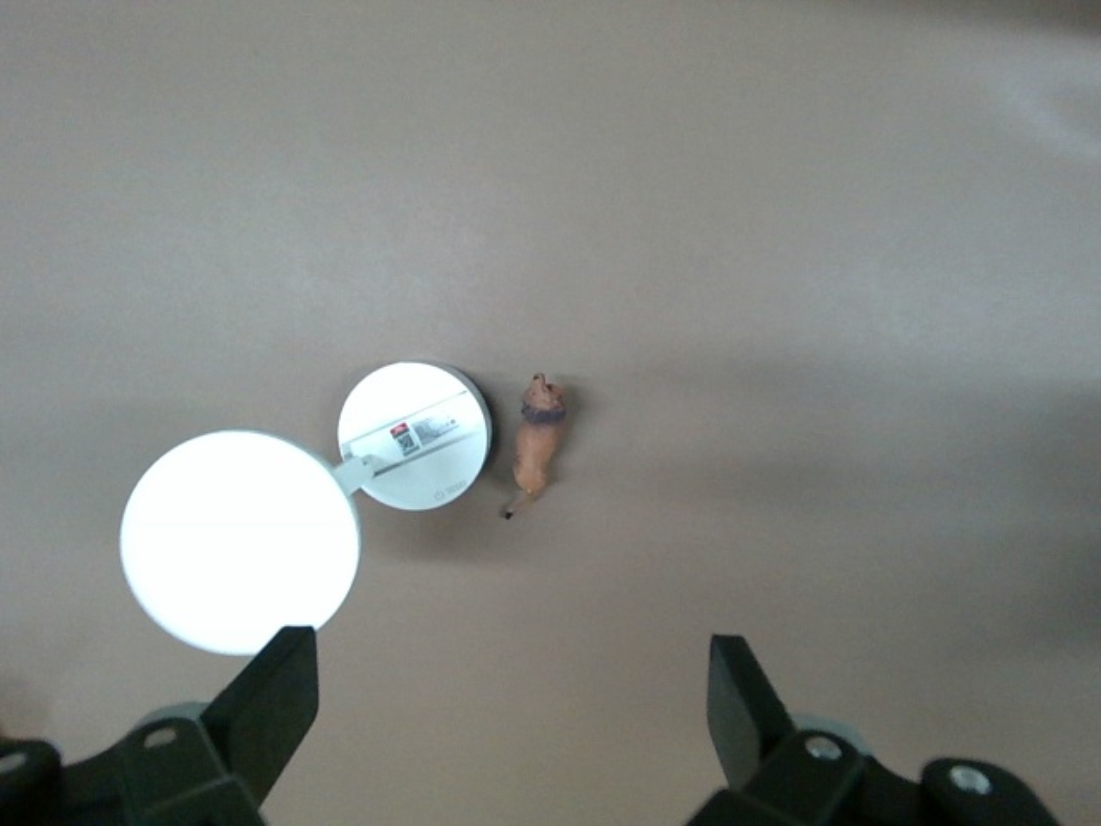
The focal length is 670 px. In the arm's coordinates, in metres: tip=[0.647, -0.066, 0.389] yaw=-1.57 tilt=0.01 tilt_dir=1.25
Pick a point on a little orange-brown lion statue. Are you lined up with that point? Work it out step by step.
Little orange-brown lion statue: pixel (541, 431)
Where the gripper would land: (548, 463)
Gap right in the picture ≈ -0.005 m
Gap up in the picture ≈ 0.027 m
Picture right, in the arm's axes = (cos(yaw), sin(yaw)) = (cos(-1.57), sin(-1.57)) = (0.001, -1.000)
Picture up, in the arm's axes = (-sin(yaw), cos(yaw)) = (1.000, 0.001)
Move = gap right × picture right + gap up × picture up = -0.005 × (0.001, -1.000) + 0.027 × (1.000, 0.001) = (0.027, 0.005) m
New position = tip + move = (0.647, -0.066) + (0.027, 0.005) = (0.674, -0.061) m
Distance to move = √(0.027² + 0.005²) = 0.027 m
Lined up (within 0.02 m)? 0.027 ≥ 0.02, so no
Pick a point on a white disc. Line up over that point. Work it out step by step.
White disc: pixel (238, 537)
Where the gripper would land: (548, 463)
Gap right in the picture ≈ -0.154 m
Gap up in the picture ≈ -0.010 m
Picture right, in the arm's axes = (cos(yaw), sin(yaw)) = (cos(-1.57), sin(-1.57)) = (0.001, -1.000)
Picture up, in the arm's axes = (-sin(yaw), cos(yaw)) = (1.000, 0.001)
Move = gap right × picture right + gap up × picture up = -0.154 × (0.001, -1.000) + (-0.010) × (1.000, 0.001) = (-0.010, 0.154) m
New position = tip + move = (0.647, -0.066) + (-0.010, 0.154) = (0.637, 0.088) m
Distance to move = √((-0.010)² + 0.154²) = 0.154 m
Lined up to begin with (within 0.02 m)? 0.154 ≥ 0.02, so no
